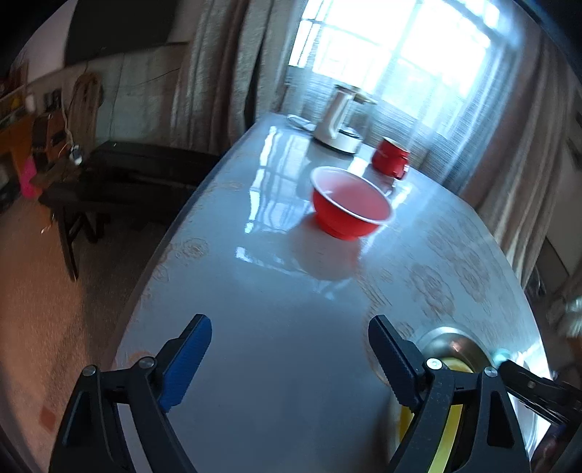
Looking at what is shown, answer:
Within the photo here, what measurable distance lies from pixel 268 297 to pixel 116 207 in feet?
3.018

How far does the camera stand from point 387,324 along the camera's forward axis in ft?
0.313

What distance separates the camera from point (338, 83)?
28.41 inches

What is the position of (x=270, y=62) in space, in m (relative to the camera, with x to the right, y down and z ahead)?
(-0.069, -0.717, 0.606)

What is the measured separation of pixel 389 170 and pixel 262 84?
0.593 m

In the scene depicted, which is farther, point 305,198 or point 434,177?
point 434,177

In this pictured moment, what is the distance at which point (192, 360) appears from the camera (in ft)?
0.273

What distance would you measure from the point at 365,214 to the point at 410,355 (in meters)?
0.246

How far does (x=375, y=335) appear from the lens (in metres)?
0.099

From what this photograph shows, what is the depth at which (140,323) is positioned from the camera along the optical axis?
0.134 metres

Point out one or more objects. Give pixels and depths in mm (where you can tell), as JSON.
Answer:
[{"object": "red bowl", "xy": [350, 204]}, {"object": "basin", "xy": [455, 342]}, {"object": "dark bench", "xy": [120, 175], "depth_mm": 805}]

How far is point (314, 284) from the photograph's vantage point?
0.210m

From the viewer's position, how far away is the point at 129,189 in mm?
745

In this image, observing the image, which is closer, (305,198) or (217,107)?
(305,198)

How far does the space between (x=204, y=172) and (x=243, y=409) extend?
101.6 centimetres

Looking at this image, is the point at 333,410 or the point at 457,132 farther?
the point at 457,132

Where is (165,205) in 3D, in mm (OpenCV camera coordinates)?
(-521, -204, 828)

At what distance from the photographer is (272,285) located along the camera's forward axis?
7.69 inches
